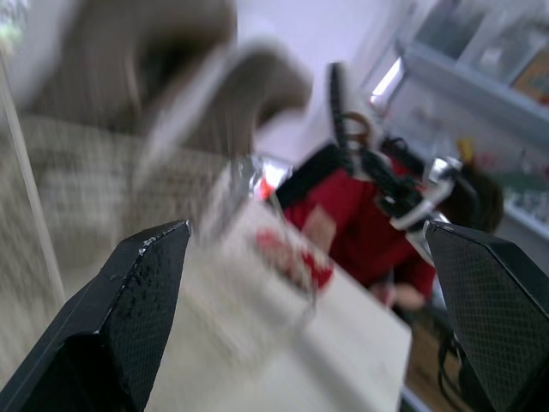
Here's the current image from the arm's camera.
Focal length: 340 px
The distance between the lens and the point at (442, 257) is 0.094 meters.
In camera coordinates, the point at (210, 291) has a depth of 0.438 meters.
In this photo, of the point at (310, 220) and the point at (500, 385), the more distant one is the point at (310, 220).
Seen from the camera, the point at (180, 252) lies at a depth of 0.094 meters.
Going straight from the point at (174, 256) to the point at (210, 291) covers 0.367 meters.
In camera coordinates, the point at (174, 256) has a depth of 0.089 meters.
The z-distance from the camera to the point at (147, 369) is 0.071 meters.
The distance separating the point at (147, 369) and the point at (310, 220) is roughly 0.912 meters.
